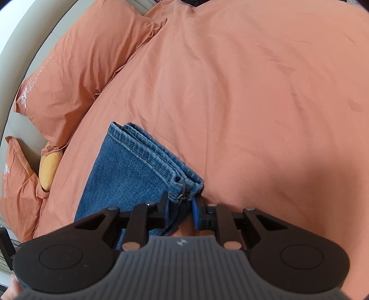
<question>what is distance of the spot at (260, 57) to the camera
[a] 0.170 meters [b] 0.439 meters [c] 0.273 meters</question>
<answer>a</answer>
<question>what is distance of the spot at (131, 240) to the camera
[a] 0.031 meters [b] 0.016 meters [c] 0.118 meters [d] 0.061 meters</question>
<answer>d</answer>
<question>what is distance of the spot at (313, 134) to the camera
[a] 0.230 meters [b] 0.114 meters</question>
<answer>b</answer>
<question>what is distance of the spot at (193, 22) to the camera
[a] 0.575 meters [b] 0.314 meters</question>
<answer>b</answer>
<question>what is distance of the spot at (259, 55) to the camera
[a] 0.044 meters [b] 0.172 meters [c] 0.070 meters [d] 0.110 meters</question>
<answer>b</answer>
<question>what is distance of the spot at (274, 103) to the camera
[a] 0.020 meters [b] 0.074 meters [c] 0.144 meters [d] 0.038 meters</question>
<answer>c</answer>
